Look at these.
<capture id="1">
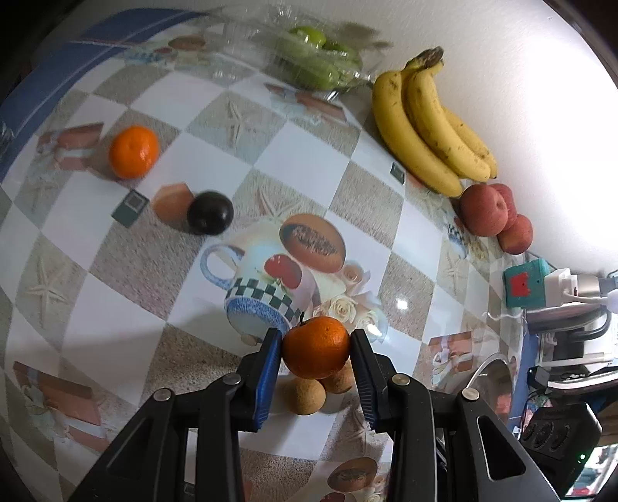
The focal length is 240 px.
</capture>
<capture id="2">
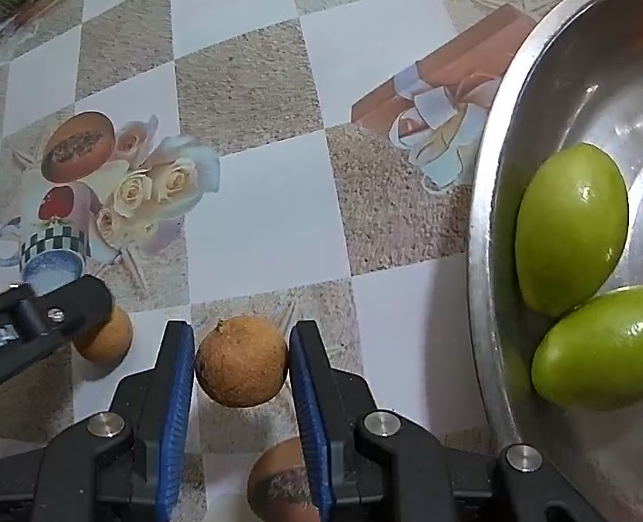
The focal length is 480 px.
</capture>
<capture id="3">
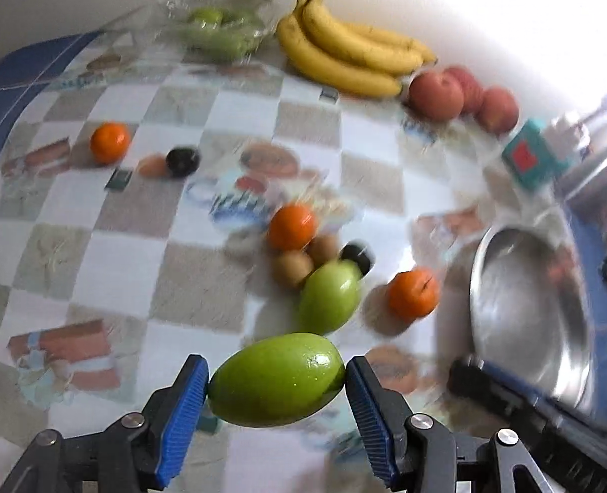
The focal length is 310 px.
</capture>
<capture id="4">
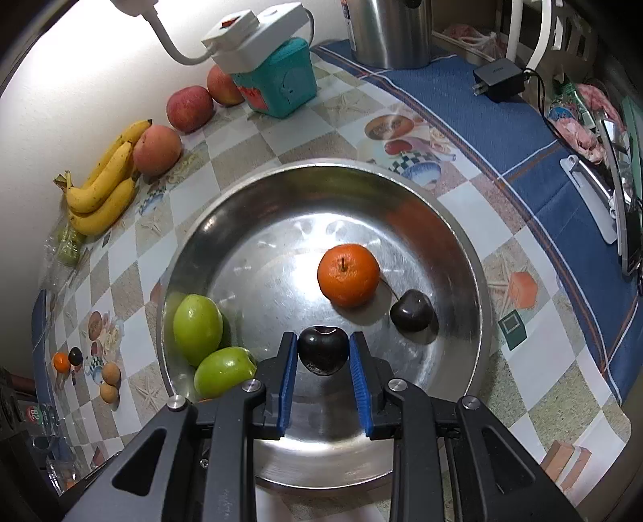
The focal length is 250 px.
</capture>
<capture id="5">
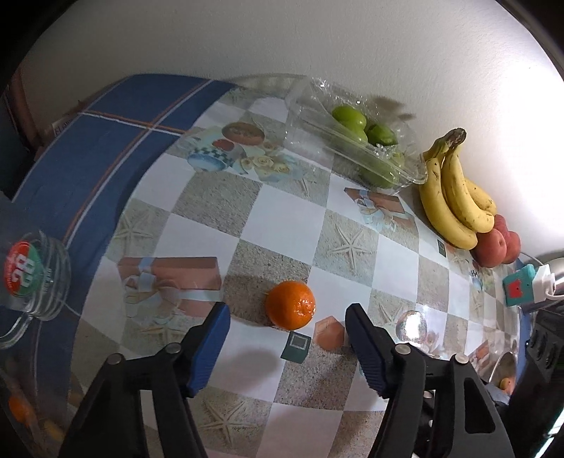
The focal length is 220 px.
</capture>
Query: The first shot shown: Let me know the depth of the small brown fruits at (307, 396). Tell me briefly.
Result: Close to 0.126 metres.
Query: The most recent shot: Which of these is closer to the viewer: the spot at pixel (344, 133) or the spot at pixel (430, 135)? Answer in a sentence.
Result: The nearer one is the spot at pixel (344, 133).
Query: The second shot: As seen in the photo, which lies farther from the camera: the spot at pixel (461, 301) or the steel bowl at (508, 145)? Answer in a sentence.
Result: It would be the spot at pixel (461, 301).
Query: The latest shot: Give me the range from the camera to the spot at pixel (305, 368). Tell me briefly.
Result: Roughly 0.156 metres.
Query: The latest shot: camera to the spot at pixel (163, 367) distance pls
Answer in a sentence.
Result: The spot at pixel (163, 367) sits about 0.060 metres away.
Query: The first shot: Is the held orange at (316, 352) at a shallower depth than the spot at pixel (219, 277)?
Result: Yes.
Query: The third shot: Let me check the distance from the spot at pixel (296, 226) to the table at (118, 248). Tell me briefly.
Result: Roughly 0.133 metres.
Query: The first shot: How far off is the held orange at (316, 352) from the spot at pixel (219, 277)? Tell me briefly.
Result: Around 0.076 metres, point to point.
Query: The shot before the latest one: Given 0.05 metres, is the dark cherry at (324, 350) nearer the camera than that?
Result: No.
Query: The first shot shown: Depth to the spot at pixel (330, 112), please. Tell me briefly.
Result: Roughly 0.204 metres from the viewpoint.
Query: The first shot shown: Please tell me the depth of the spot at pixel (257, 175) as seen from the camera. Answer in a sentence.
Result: That's 0.158 metres.
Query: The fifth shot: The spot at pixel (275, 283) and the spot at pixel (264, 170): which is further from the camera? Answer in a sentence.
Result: The spot at pixel (264, 170) is further away.
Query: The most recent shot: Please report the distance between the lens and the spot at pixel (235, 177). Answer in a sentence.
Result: The depth is 0.197 metres.
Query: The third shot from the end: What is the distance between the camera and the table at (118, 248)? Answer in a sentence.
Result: The camera is 0.201 metres from the table at (118, 248).
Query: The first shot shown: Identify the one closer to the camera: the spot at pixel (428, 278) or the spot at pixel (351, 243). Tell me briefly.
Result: Going with the spot at pixel (351, 243).
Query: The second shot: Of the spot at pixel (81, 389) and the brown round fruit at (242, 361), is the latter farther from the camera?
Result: No.
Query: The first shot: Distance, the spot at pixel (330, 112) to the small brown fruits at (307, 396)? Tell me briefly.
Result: Best guess: 0.251 metres.
